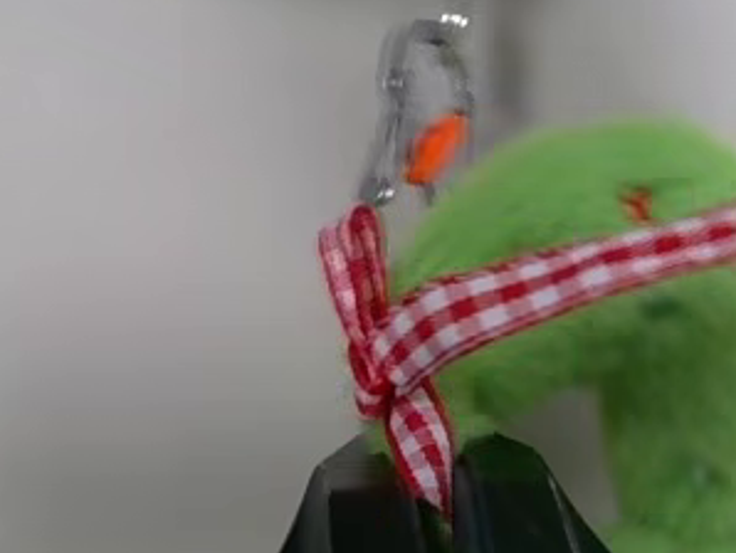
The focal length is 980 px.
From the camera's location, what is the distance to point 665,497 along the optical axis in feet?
0.33

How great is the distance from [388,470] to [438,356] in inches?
0.45

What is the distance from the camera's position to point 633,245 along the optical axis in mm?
88

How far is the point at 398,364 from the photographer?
0.277 feet

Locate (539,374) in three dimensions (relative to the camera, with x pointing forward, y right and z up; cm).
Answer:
(9.5, 1.7, -1.0)

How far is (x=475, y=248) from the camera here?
3.80 inches

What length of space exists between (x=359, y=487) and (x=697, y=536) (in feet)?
0.14

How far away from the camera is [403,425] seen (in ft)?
0.27

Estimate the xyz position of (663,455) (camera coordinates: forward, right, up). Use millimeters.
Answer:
(102, 31, -19)

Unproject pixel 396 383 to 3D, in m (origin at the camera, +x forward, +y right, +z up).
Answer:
(0.085, 0.002, -0.009)

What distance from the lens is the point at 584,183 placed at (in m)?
0.10

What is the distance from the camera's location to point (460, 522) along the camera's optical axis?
0.07 m

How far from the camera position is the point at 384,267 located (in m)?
0.10

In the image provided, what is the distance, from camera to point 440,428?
0.08 metres
